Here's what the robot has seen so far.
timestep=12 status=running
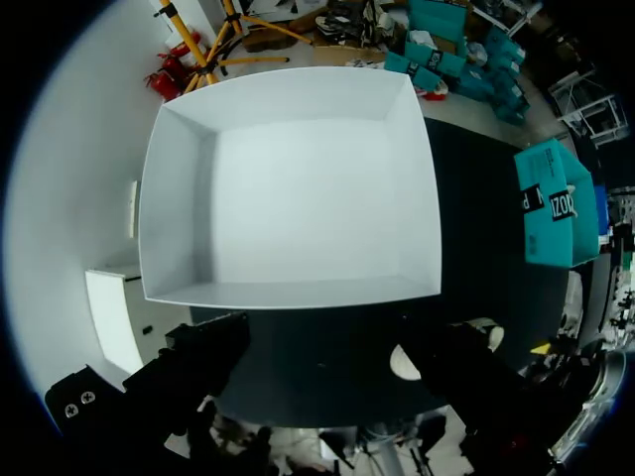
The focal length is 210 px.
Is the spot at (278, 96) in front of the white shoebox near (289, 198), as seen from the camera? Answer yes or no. Yes
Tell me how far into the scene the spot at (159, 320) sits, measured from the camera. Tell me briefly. That's 117.1 cm.
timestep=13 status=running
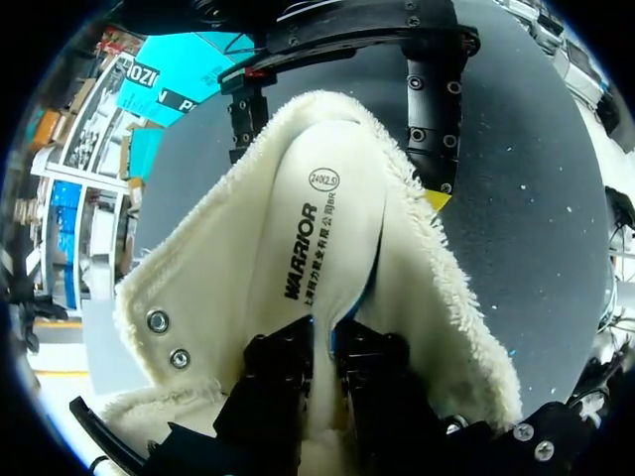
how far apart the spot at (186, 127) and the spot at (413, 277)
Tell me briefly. About 37.7 cm apart.
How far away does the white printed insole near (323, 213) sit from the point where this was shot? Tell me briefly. About 9.3 cm from the camera.
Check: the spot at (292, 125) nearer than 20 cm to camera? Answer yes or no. Yes
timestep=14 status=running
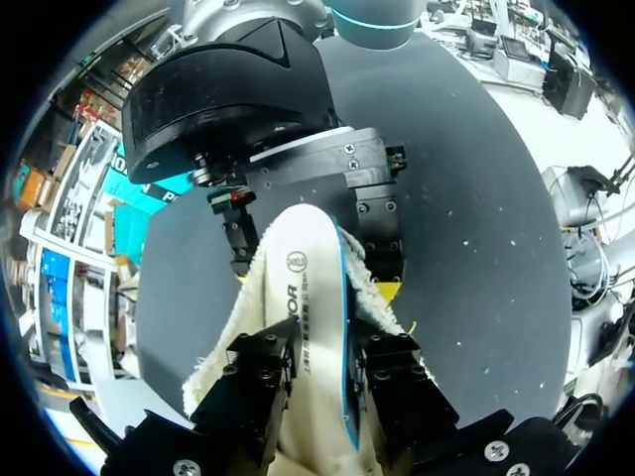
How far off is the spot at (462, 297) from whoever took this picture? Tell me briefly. Close to 12.0 cm.
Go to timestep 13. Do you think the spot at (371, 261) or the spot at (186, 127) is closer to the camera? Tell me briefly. The spot at (371, 261), it seems.
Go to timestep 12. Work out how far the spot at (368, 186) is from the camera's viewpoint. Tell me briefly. 34.2 cm.
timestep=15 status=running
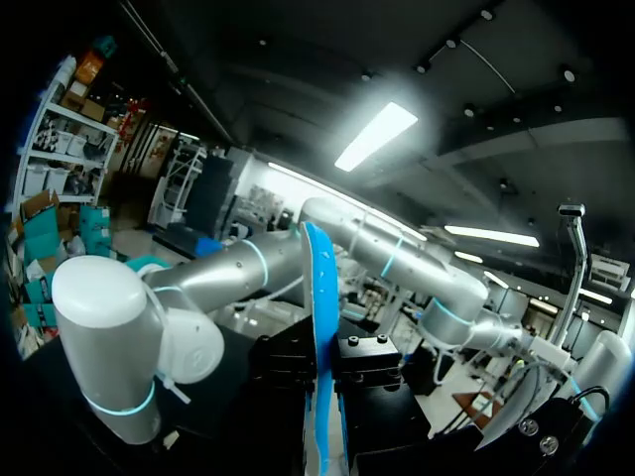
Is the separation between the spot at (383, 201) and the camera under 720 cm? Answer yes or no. Yes
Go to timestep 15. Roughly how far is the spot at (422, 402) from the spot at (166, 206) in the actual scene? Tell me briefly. About 504.9 cm apart.
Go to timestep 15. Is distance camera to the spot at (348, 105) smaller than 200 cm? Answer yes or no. No
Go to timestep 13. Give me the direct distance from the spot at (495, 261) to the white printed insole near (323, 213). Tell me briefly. approx 9.5 cm
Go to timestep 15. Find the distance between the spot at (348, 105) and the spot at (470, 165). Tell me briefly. About 199.2 cm.
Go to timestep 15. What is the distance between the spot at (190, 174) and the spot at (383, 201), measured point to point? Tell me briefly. 424.3 cm
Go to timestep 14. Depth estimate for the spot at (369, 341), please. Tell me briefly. Around 8.1 cm.
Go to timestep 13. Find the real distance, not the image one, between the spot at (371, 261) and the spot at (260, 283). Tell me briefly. approx 5.2 cm
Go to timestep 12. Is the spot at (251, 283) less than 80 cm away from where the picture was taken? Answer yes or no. Yes
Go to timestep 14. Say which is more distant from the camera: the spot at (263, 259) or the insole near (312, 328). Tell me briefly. The spot at (263, 259), I'd say.
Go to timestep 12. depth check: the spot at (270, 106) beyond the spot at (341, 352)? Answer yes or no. No
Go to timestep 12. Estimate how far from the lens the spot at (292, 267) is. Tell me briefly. The spot at (292, 267) sits about 34.4 cm away.
